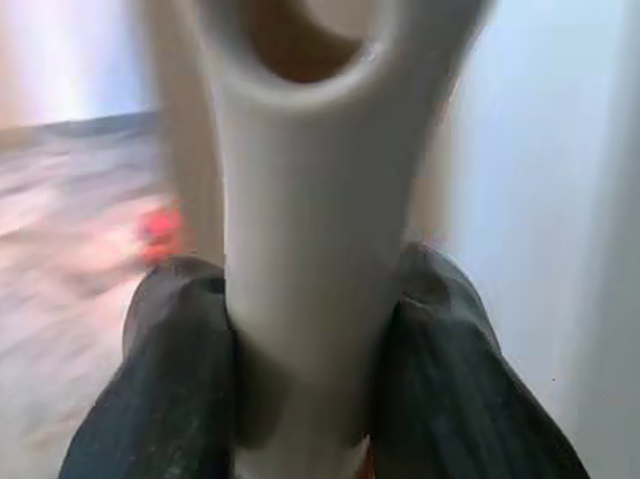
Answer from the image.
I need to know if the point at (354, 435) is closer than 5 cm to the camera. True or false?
False
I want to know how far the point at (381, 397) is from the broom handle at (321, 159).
3.1 cm
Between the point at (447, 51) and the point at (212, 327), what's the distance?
3.9 cm
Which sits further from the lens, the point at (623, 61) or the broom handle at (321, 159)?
The point at (623, 61)
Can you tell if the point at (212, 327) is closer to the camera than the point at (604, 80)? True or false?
True
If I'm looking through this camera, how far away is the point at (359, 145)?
6.2 cm
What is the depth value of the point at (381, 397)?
7.6 cm
